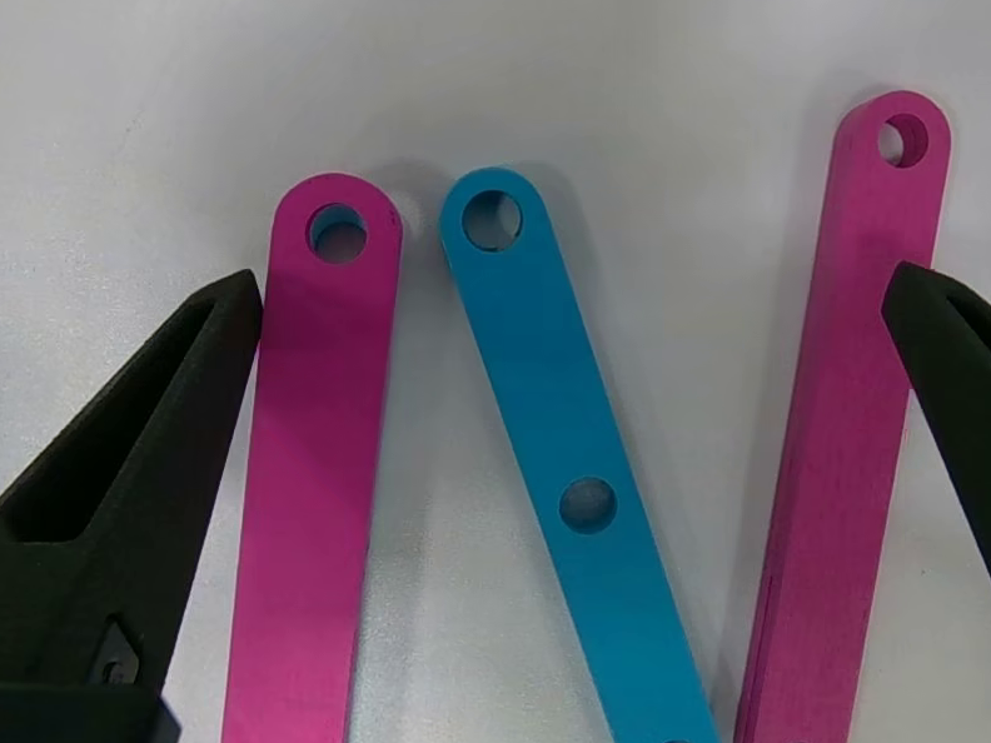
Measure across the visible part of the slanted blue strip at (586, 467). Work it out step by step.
Actual size ≈ 1.8 cm
Edges: (526, 487), (626, 454)
Size in the image = √((626 − 526)² + (487 − 454)²) = 105 px
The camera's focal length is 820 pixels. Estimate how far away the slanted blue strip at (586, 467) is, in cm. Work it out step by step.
Depth = focal length × actual size / size in the image = 820 × 1.8 / 105 = 14.1 cm
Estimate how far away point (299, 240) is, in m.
0.128
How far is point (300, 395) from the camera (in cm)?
12.9
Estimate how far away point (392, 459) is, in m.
0.140
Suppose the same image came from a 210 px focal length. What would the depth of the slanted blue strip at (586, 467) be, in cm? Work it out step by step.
Depth = focal length × actual size / size in the image = 210 × 1.8 / 105 = 3.6 cm
